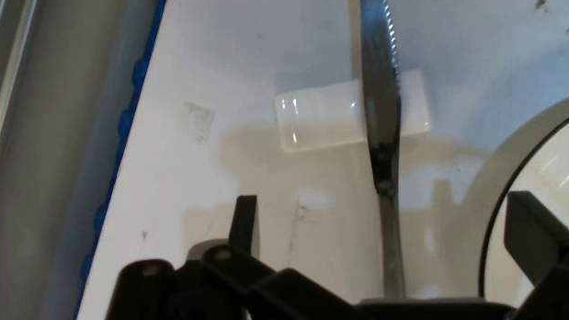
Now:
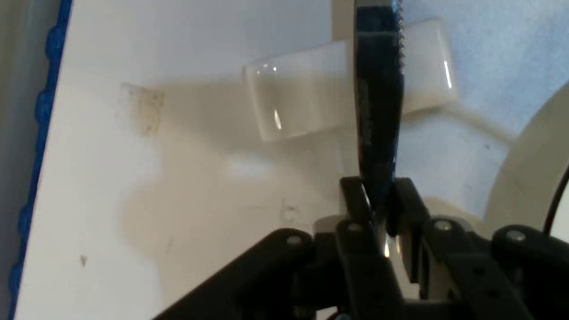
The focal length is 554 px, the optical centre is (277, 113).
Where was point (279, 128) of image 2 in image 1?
[296, 143]
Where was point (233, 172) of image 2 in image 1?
[261, 175]
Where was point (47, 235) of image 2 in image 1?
[120, 214]
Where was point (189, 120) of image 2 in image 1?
[231, 133]
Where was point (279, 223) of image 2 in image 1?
[293, 219]
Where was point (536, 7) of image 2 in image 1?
[498, 64]
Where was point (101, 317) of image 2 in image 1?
hidden
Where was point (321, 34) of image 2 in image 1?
[334, 75]
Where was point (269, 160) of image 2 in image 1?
[289, 168]
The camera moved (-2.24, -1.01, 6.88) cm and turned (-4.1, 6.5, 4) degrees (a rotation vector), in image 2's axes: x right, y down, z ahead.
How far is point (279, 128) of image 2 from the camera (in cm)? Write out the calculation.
In image 1: (296, 143)
Lens distortion: small
Corrected for the turn = (296, 143) rotated by (4.1, -6.5, -4) degrees = (234, 104)
Disparity in x = 234 - 279 = -45 px
Pixels from centre = 234 - 277 = -43 px
Depth = (focal length * move right - pixels from centre * move ahead) / disparity = (554 * (-2.24) - (-43) * 6.88) / (-45) = (-1240.96 - (-295.84)) / (-45) = -945.12 / (-45) = 21.0 cm
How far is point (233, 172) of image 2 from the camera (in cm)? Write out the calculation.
In image 1: (261, 175)
Lens distortion: small
Corrected for the turn = (261, 175) rotated by (4.1, -6.5, -4) degrees = (201, 139)
Disparity in y = 139 - 172 = -33 px
Pixels from centre = 139 - 113 = 26 px
Depth = (focal length * move down - pixels from centre * move ahead) / disparity = (554 * (-1.01) - 26 * 6.88) / (-33) = (-559.54 - 178.88) / (-33) = -738.42 / (-33) = 22.4 cm
